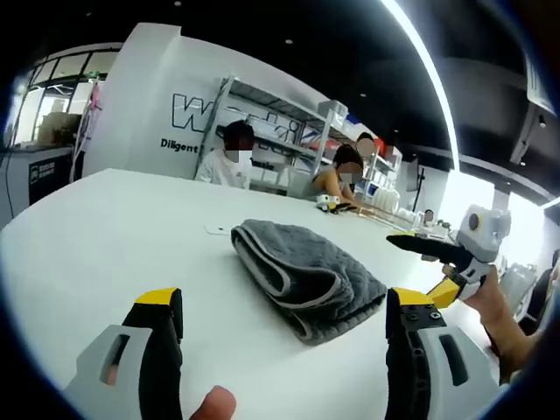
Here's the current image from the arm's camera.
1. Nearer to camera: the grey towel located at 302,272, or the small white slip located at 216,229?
The grey towel
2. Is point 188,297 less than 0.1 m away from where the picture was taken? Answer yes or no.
No
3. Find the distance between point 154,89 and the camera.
1.55 m
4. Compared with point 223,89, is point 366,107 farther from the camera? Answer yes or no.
Yes
